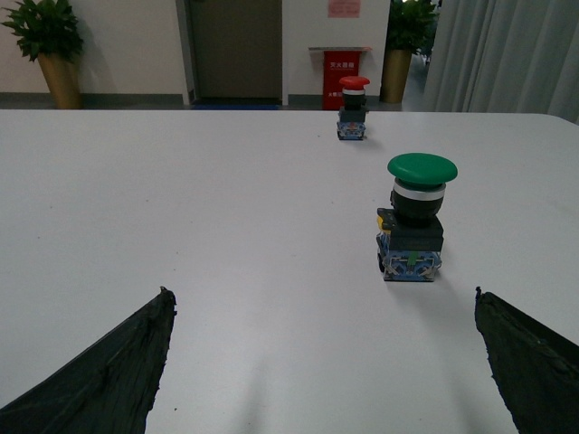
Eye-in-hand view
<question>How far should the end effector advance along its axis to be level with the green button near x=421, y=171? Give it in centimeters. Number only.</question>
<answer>11.1</answer>
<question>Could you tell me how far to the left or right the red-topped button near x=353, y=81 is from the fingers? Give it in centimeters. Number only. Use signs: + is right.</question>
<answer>7.0</answer>
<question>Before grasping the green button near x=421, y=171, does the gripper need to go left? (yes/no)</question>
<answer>No</answer>
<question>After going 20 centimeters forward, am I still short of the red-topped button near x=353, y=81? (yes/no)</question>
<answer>Yes</answer>
